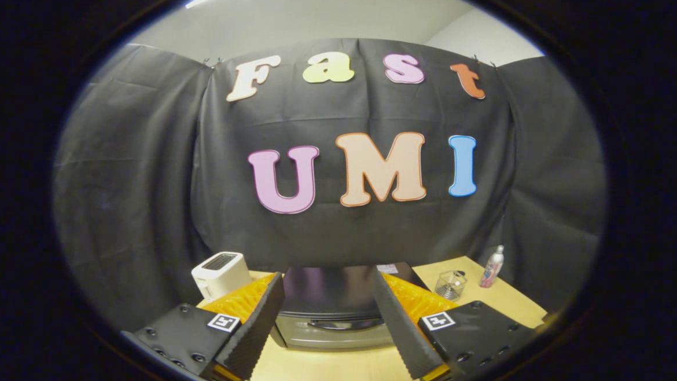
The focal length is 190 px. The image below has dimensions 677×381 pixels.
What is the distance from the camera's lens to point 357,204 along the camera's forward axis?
72.8cm

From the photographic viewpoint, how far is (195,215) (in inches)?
28.16

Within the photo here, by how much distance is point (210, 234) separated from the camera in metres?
0.732

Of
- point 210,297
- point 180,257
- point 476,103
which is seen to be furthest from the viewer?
point 476,103

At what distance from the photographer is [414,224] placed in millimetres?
742

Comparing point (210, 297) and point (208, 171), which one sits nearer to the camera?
point (210, 297)

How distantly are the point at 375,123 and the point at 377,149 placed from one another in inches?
4.83

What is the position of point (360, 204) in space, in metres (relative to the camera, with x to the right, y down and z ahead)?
(0.084, 0.060, 0.728)

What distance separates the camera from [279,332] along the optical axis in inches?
10.36

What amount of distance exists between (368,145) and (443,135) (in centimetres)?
35.6

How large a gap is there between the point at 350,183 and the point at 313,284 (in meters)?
0.445

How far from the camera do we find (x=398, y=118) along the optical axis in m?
0.706

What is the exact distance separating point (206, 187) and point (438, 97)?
1177 mm

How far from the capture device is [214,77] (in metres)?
0.688

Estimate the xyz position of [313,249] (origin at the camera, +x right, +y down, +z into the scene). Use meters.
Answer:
(-0.102, 0.281, 0.746)

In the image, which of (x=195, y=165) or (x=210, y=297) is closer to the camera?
(x=210, y=297)

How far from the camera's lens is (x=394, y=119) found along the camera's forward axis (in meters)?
0.706
